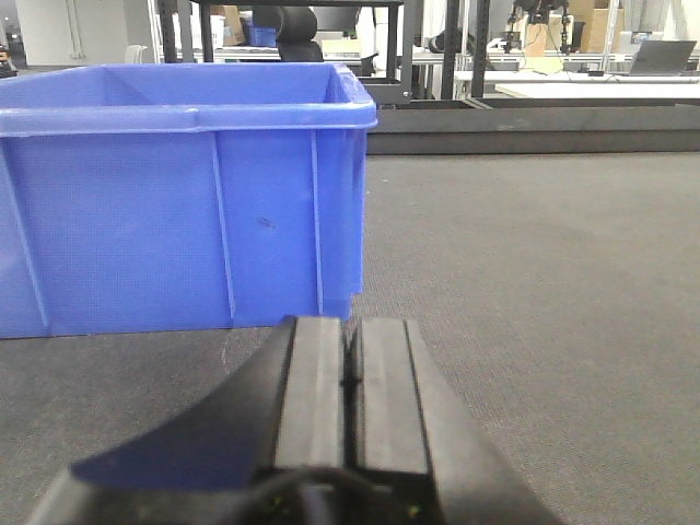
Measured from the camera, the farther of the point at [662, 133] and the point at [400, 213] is the point at [662, 133].
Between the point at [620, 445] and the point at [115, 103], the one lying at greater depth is the point at [115, 103].
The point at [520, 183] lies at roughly 82 centimeters from the camera.
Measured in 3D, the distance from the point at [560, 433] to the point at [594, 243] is 34 centimeters.
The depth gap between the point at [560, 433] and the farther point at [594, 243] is 28 centimeters.
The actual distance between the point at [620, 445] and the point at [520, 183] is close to 57 centimeters.
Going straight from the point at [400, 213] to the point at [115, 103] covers 41 centimeters.
